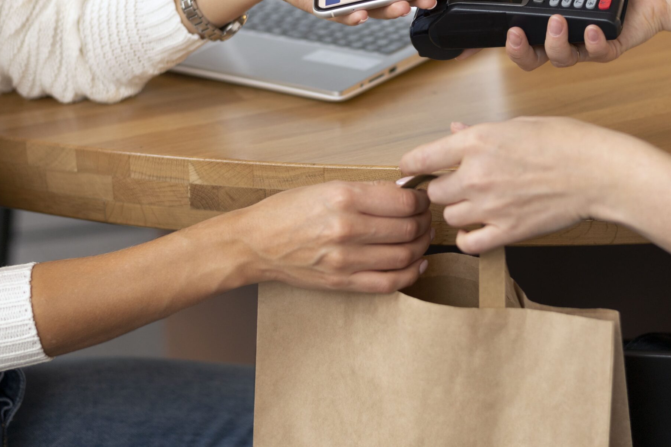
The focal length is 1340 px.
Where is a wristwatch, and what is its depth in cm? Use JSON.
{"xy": [196, 12], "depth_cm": 107.5}
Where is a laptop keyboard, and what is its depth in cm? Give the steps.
Location: (328, 30)
Endpoints: (248, 17), (409, 40)
Span in pixels = sqrt((409 - 248)**2 + (40 - 17)**2) = 163 px
True span ~ 14.2 cm
Depth = focal length * true span / span in pixels = 1340 * 14.2 / 163 = 116.7 cm
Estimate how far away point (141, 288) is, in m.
0.924
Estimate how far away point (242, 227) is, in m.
0.923
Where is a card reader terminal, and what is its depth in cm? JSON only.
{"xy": [525, 5], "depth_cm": 95.9}
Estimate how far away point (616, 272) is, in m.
1.236
